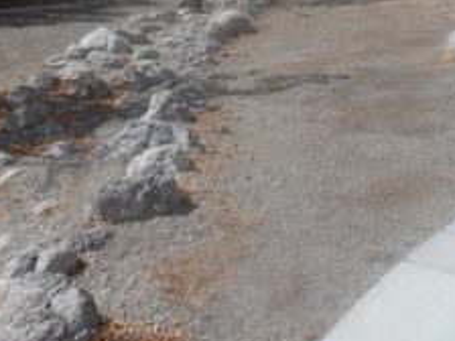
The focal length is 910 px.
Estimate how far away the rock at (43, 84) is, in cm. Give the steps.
Endpoints: (25, 83), (57, 83)
True size: about 34.2 cm
Size in the image = 57 - 25 = 32 px
Distance from the camera = focal length * true size / size in the image = 910 * 34.2 / 32 = 972.6 cm
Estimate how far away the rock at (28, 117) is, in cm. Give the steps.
Endpoints: (3, 119), (46, 113)
True size: about 39.2 cm
Size in the image = sqrt((46 - 3)^2 + (119 - 113)^2) = 43 px
Distance from the camera = focal length * true size / size in the image = 910 * 39.2 / 43 = 829.6 cm
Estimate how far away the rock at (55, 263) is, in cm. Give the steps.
Endpoints: (36, 257), (82, 263)
True size: about 23.3 cm
Size in the image = sqrt((82 - 36)^2 + (263 - 257)^2) = 46 px
Distance from the camera = focal length * true size / size in the image = 910 * 23.3 / 46 = 460.9 cm
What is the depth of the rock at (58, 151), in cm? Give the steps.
Endpoints: (41, 154), (75, 148)
True size: about 27.6 cm
Size in the image = sqrt((75 - 41)^2 + (154 - 148)^2) = 35 px
Distance from the camera = focal length * true size / size in the image = 910 * 27.6 / 35 = 717.6 cm
